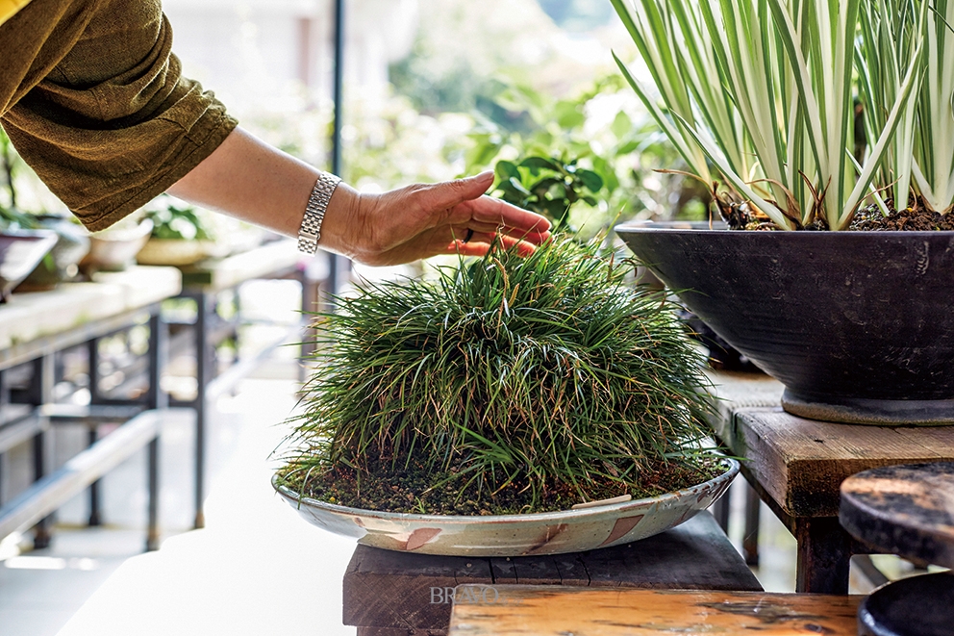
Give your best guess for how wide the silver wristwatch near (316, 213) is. 18 mm
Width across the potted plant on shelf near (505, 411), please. 286 mm
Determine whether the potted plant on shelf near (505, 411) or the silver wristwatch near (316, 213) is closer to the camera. the potted plant on shelf
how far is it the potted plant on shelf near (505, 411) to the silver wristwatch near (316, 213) 395 mm
